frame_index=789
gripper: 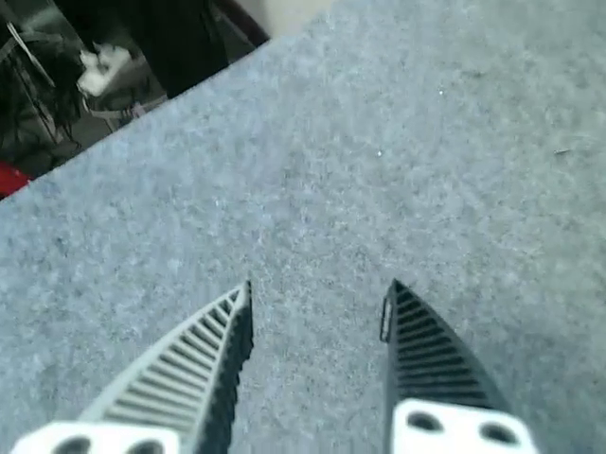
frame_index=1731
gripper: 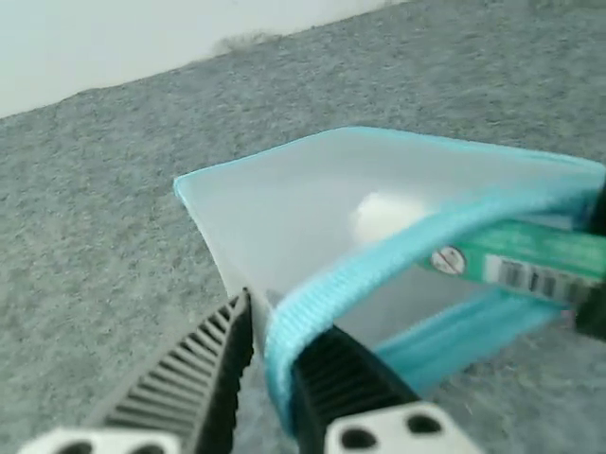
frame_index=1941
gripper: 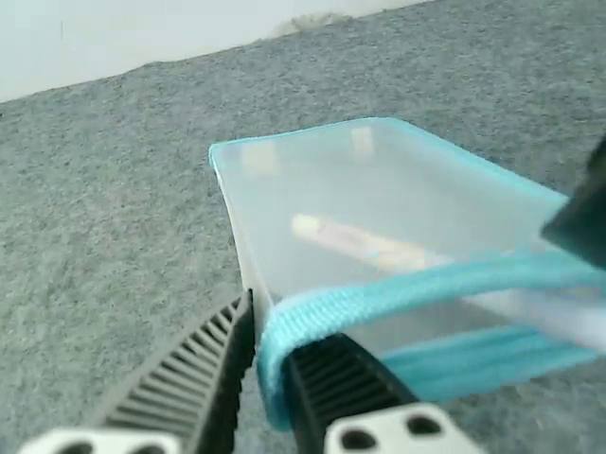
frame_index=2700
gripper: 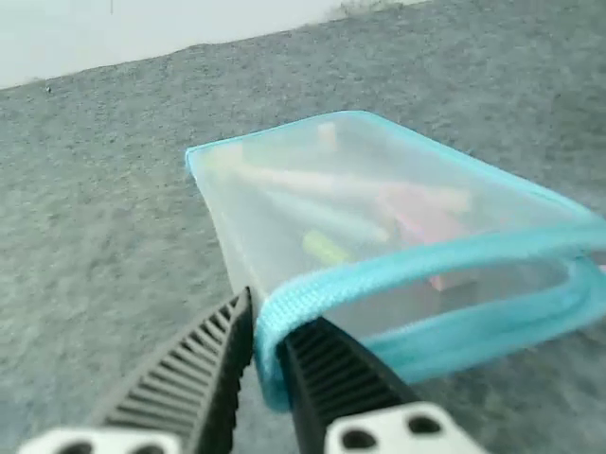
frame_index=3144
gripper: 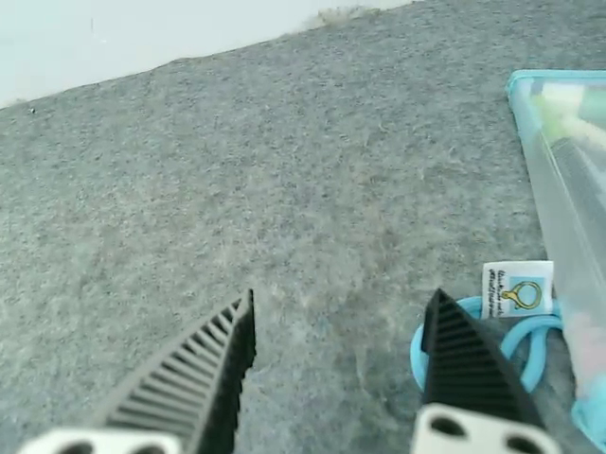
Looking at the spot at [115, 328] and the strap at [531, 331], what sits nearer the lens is the strap at [531, 331].
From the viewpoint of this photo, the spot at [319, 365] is 0.20 metres away.
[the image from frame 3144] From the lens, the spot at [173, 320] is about 0.23 metres away.
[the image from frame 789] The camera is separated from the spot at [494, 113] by 0.27 metres.
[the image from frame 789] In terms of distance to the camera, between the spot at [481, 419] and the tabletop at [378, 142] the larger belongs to the tabletop at [378, 142].
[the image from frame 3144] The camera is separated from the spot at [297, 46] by 0.40 metres.
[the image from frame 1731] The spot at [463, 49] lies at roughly 0.37 metres from the camera.
